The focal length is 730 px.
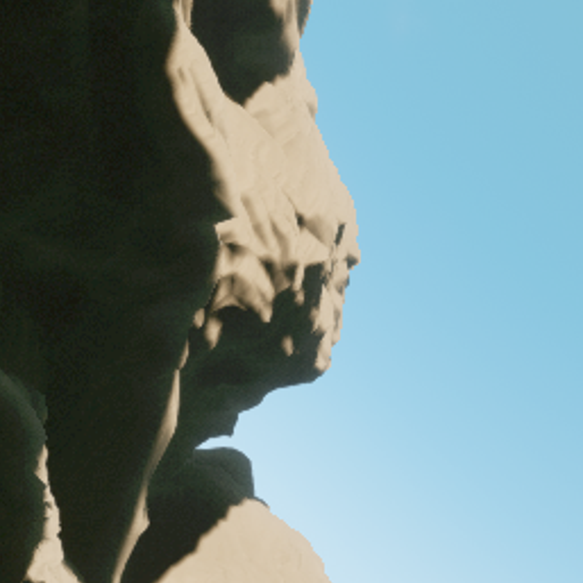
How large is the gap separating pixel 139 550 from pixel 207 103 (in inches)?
1063

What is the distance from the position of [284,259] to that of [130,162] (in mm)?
18212

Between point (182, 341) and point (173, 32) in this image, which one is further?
point (182, 341)

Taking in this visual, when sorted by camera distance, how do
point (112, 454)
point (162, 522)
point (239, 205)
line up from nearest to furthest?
point (239, 205) < point (112, 454) < point (162, 522)

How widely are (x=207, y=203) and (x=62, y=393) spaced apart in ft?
32.2

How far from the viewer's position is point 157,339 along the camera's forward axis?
33081 mm

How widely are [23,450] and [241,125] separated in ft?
92.4

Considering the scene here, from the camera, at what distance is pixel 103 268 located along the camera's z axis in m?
29.6

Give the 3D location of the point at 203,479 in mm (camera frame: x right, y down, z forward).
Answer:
(-6047, 12480, 50677)

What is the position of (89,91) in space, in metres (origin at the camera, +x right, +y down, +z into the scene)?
(-6.49, -6.48, 22.73)

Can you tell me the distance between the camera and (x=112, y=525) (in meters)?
34.2

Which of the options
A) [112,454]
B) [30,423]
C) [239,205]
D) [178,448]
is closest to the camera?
[30,423]

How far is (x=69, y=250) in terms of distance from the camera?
2768 centimetres

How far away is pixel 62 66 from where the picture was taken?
20476mm

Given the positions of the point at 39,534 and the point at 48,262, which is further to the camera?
the point at 48,262

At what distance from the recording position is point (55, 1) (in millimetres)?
19131

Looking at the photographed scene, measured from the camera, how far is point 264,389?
54.1 metres

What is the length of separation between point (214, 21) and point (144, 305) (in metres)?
24.1

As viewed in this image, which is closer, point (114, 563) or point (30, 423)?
point (30, 423)

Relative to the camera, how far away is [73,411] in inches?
1219

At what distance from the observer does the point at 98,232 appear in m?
27.5

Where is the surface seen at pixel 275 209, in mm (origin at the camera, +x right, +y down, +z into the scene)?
(-965, -4954, 42154)

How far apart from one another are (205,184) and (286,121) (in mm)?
22778
